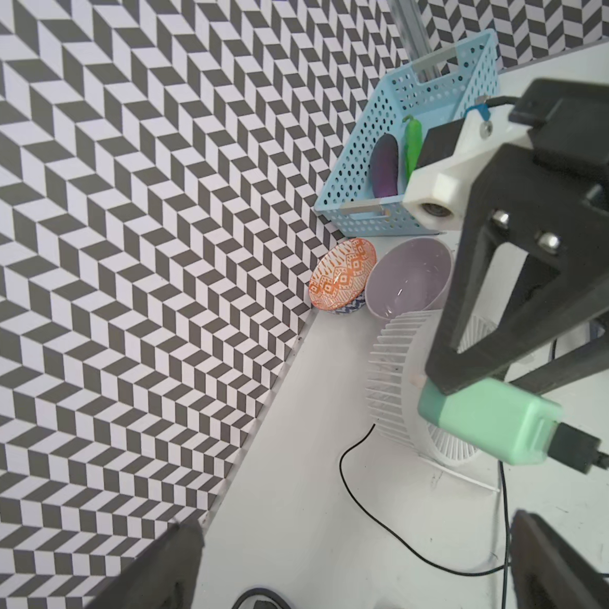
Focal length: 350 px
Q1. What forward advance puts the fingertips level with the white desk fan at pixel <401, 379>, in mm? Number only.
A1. 173

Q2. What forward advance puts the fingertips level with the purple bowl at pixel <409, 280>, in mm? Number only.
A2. 370

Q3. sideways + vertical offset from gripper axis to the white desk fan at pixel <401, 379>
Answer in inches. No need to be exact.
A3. 3 right, 3 down

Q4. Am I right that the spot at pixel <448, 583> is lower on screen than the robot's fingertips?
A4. yes

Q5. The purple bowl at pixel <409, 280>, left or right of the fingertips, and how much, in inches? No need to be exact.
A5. 5 right

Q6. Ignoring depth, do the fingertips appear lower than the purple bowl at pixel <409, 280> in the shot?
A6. yes

